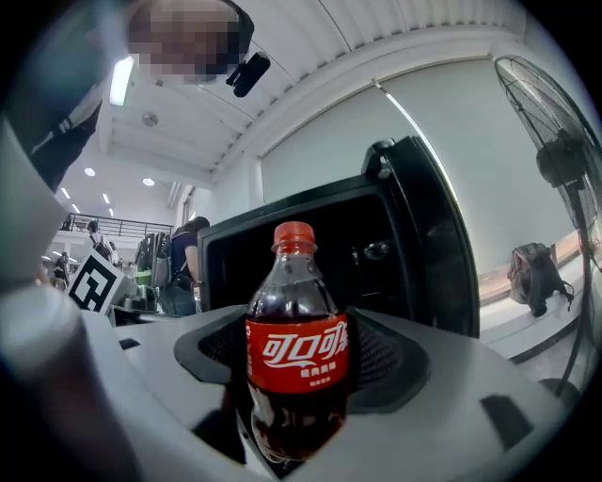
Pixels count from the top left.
How far back from the lens is the spot at pixel <304, 142>, in m? Number only.
1.43

How far back from the lens is the spot at pixel <391, 125>, in m? Number only.
0.89

How far back from the lens is the spot at pixel <207, 198>, in m? Number only.
2.54

How far back from the lens is the spot at pixel <334, 138>, in m? Number only.
1.21

How far back from the lens is the spot at pixel <325, 155>, in m? Number only.
1.26

